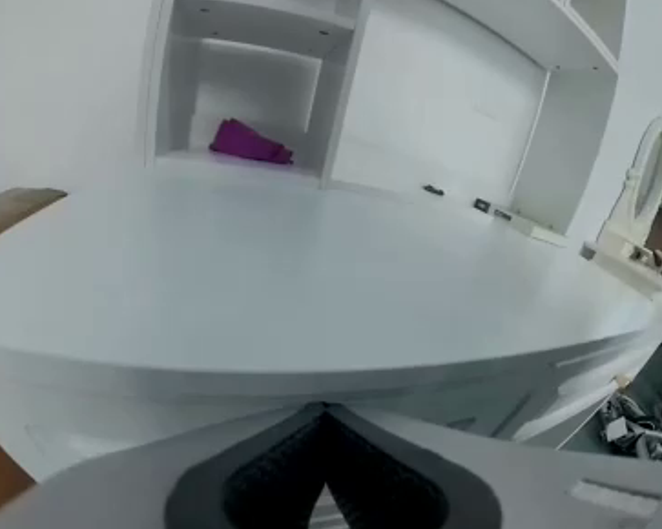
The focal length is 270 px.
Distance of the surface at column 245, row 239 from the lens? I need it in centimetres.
18.7 centimetres.
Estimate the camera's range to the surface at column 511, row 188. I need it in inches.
31.6 inches.
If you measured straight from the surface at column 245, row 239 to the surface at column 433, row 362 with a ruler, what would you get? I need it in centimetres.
14.1 centimetres.
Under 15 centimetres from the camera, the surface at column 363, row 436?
Yes.
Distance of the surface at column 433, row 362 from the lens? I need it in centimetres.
12.0 centimetres.
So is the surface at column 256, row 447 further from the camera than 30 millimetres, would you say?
Yes.
